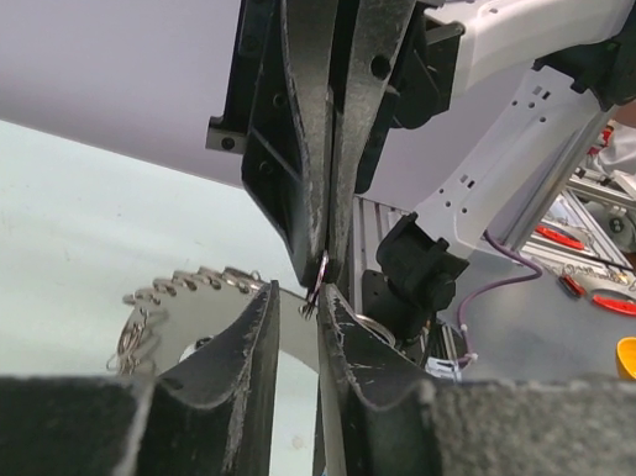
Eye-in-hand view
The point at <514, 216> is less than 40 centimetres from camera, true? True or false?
false
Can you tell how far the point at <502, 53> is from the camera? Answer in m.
0.353 metres
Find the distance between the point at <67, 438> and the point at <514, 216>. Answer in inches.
35.5 inches
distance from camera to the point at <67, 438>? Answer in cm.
3.2 centimetres
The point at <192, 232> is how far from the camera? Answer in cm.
64.1 centimetres
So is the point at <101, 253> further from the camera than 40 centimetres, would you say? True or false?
true
